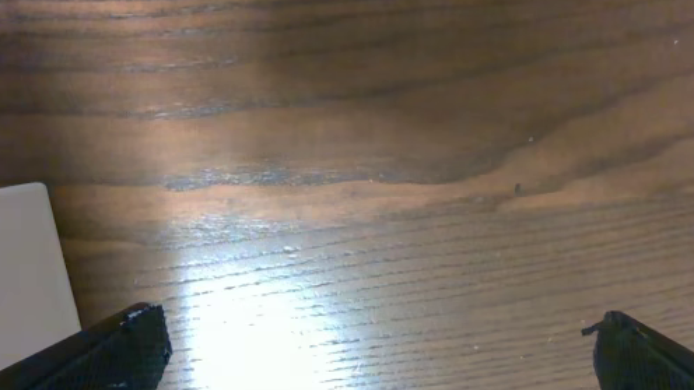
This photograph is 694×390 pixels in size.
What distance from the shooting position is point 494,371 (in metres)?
0.19

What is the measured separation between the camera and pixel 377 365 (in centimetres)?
18.4

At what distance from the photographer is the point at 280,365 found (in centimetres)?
18.3

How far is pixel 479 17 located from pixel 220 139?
0.11 metres

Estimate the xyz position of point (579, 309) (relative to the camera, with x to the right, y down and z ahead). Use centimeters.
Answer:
(9.7, 4.8, 18.4)

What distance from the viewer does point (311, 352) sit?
183 millimetres

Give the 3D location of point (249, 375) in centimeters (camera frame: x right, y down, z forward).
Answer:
(-3.8, 7.1, 18.3)

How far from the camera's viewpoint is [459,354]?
0.18m

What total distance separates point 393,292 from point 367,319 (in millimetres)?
15

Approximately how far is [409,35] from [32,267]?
16.3 cm

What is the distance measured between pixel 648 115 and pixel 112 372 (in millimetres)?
197

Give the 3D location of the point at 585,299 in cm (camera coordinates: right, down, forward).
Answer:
(9.9, 4.4, 18.3)

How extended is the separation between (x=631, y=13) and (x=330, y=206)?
0.14 meters

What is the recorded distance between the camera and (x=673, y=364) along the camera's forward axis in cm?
6.8

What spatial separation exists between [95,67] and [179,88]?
0.03 metres

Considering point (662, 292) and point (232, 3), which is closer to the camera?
point (232, 3)

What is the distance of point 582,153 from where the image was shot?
0.574 ft

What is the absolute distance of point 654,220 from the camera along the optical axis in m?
0.18

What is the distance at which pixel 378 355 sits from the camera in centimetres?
18.4
